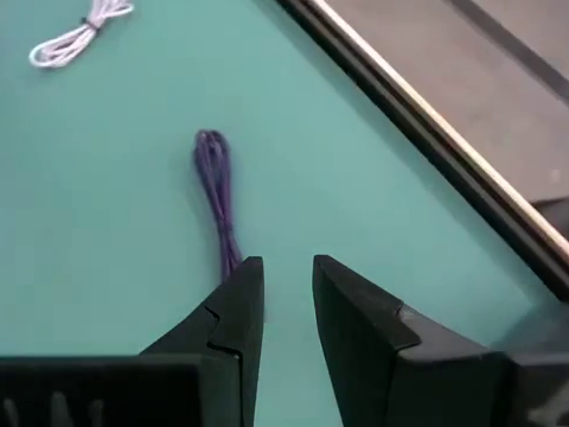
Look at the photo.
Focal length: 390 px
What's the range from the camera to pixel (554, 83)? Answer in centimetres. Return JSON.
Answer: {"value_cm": 132.5}
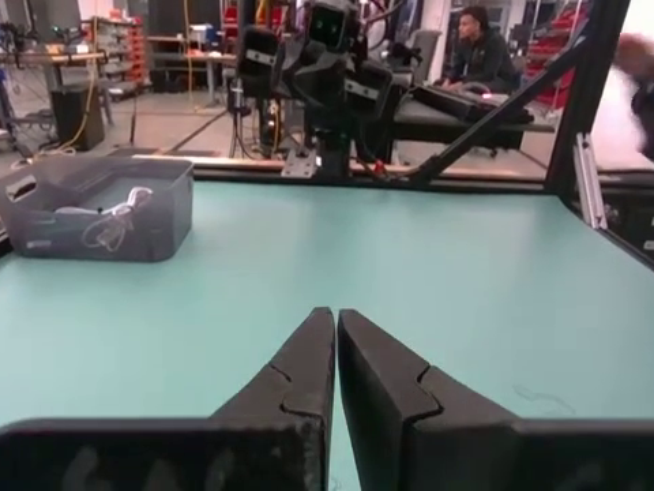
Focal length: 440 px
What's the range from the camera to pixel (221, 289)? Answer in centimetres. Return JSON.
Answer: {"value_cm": 37.0}
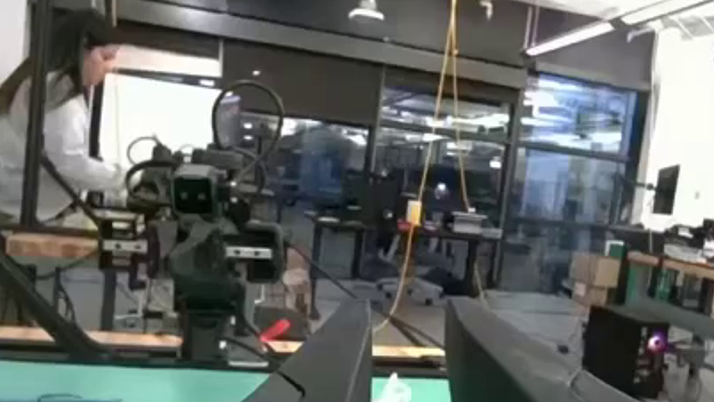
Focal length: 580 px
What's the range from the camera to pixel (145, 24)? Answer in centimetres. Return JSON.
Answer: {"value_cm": 464.1}
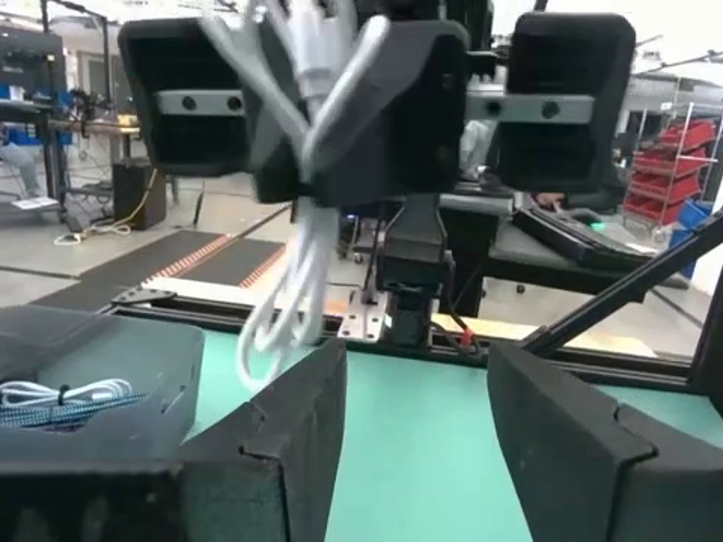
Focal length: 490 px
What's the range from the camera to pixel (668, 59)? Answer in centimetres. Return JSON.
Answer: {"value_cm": 402.0}
